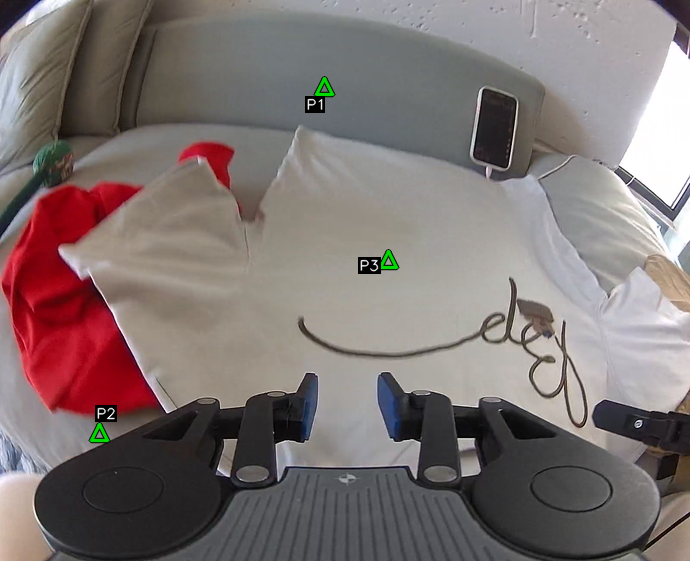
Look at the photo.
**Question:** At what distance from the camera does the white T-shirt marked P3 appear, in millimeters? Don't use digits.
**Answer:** Three hundred thirteen millimetres

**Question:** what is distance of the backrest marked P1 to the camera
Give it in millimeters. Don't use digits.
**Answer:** Five hundred one millimetres

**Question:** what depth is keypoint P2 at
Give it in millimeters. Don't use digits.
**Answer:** One hundred forty-five millimetres

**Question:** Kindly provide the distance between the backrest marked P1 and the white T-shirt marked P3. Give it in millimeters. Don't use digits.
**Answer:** Four hundred sixteen millimetres

